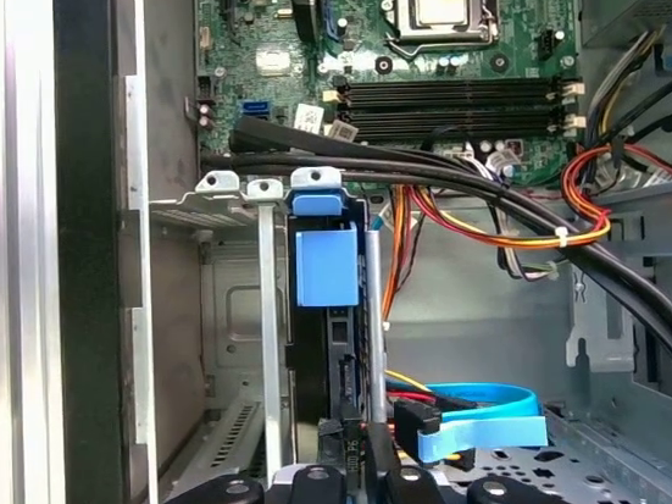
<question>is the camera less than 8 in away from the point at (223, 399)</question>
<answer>No.</answer>
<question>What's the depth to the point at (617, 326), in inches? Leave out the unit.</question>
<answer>10.5</answer>
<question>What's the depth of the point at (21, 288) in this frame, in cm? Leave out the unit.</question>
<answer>32.1</answer>
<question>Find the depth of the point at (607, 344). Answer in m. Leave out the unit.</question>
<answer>0.266</answer>
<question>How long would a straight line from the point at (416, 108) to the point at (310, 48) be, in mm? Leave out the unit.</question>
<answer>78</answer>
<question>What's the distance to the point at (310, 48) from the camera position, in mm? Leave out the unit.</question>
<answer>309</answer>
